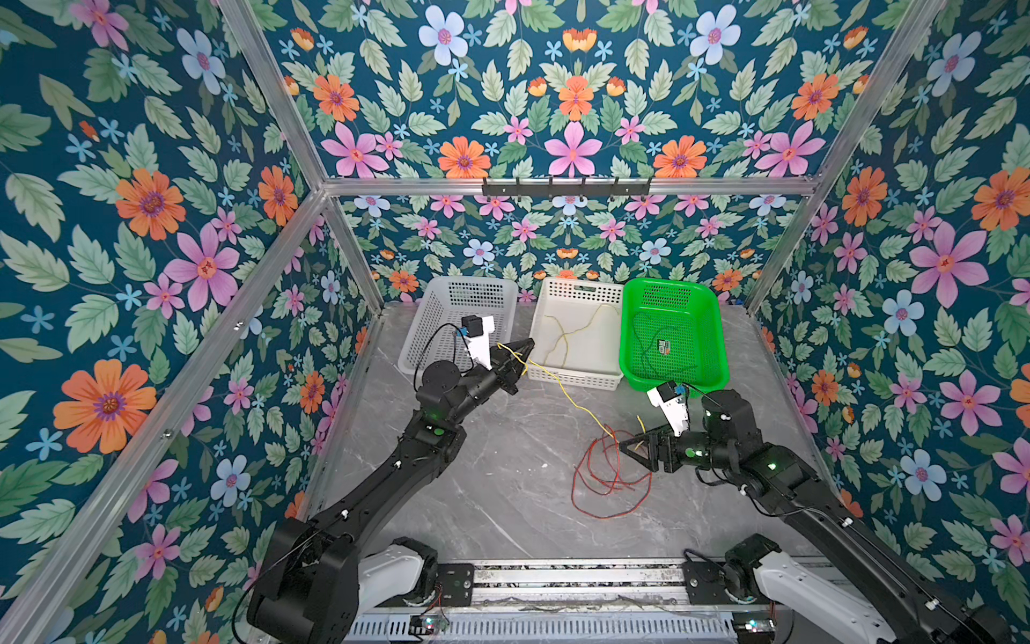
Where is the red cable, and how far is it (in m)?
(585, 457), 0.914 m
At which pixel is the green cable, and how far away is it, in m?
(644, 353), 1.094 m
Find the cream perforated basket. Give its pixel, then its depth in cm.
(576, 330), 115.3 cm
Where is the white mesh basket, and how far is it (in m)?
(438, 319), 1.148 m
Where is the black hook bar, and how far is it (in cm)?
(517, 189), 93.1 cm
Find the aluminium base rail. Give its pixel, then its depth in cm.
(561, 586), 76.0 cm
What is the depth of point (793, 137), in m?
0.87
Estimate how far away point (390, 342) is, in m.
1.14
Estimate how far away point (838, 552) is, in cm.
47.3
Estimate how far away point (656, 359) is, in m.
1.09
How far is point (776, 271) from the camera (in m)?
1.14
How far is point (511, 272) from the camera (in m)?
1.17
